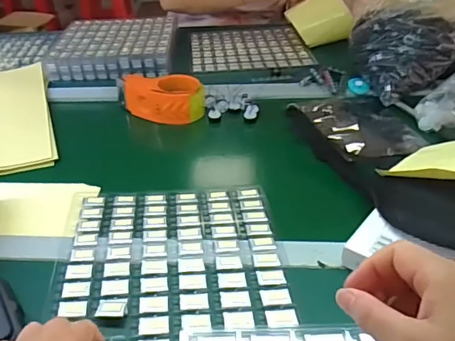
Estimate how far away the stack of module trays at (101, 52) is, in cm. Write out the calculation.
Edge pixels: (45, 54), (172, 46)
Real size ≈ 29.0 cm
Apparent size = sqrt((172 - 45)^2 + (54 - 46)^2) = 127 px
Focal length ≈ 460 px
Depth = focal length * real size / apparent size = 460 * 29.0 / 127 = 105.0 cm
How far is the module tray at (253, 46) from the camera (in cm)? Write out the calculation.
Edge pixels: (191, 56), (309, 49)
Real size ≈ 27.6 cm
Apparent size = sqrt((309 - 191)^2 + (56 - 49)^2) = 118 px
Depth = focal length * real size / apparent size = 460 * 27.6 / 118 = 107.6 cm
